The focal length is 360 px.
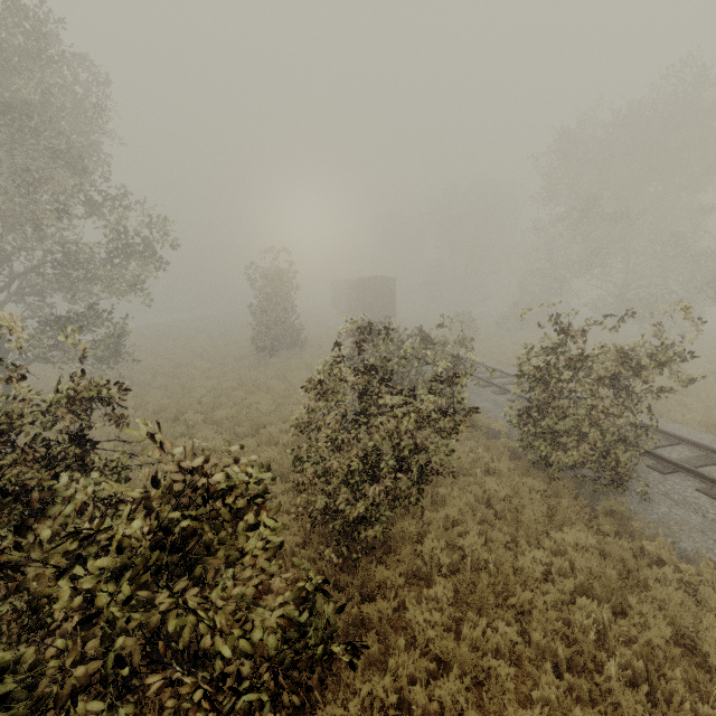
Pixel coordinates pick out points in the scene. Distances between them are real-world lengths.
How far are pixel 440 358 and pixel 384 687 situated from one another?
28.9 ft

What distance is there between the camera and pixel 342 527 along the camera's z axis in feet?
20.5

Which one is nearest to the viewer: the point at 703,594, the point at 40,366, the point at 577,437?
the point at 703,594

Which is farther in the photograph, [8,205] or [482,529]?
[8,205]

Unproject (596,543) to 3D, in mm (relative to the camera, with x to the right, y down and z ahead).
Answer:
(4603, 3568, 6898)

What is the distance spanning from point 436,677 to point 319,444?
12.3ft

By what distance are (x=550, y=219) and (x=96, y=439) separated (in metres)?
31.6

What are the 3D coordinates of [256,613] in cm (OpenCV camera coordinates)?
(-88, 221, 310)

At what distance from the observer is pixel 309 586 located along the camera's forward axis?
12.2 ft

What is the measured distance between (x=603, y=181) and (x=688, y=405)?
16.7 m

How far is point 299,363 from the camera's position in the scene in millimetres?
22438

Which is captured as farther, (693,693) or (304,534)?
(304,534)

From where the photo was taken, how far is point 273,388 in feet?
56.2

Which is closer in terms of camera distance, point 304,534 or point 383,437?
point 383,437

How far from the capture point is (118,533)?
2.89m

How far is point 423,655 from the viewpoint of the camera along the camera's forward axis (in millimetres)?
5086

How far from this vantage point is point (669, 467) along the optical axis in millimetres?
8367

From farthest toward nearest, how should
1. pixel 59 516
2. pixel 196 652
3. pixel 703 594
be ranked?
pixel 703 594 → pixel 196 652 → pixel 59 516

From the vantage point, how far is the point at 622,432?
8.04m

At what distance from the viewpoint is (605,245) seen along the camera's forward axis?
2400cm

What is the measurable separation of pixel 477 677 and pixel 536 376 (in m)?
5.02
